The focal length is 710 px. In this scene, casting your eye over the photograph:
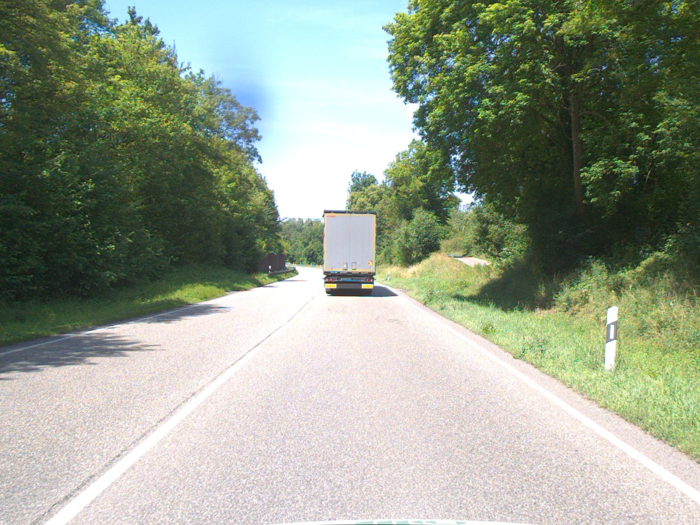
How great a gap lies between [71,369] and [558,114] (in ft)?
64.7

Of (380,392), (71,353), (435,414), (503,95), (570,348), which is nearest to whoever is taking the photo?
(435,414)

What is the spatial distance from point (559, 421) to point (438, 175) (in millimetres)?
18959

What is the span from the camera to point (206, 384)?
9131mm

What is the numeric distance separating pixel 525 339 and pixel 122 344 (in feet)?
24.7

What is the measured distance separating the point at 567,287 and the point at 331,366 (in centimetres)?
1146

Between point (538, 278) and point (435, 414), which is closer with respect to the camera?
point (435, 414)

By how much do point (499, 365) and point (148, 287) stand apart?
24.8m

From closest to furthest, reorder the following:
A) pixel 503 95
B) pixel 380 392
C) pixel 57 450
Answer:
pixel 57 450
pixel 380 392
pixel 503 95

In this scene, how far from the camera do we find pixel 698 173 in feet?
57.6

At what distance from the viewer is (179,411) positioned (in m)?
7.40

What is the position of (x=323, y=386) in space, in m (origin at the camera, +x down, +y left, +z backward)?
(1.49, 0.34, -8.98)

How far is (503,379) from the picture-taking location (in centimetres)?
960

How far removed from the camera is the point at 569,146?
25.2 meters

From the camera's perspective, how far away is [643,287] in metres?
16.3

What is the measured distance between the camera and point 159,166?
127 feet

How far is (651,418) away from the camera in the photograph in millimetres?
6827

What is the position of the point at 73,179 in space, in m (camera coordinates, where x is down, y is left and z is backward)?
(-2.87, 10.05, -26.04)

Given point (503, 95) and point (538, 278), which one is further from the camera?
point (538, 278)

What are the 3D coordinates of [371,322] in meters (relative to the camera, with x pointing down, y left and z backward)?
(1.56, -0.58, -19.23)

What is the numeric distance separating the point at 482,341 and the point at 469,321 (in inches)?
150

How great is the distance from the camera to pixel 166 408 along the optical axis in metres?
7.58
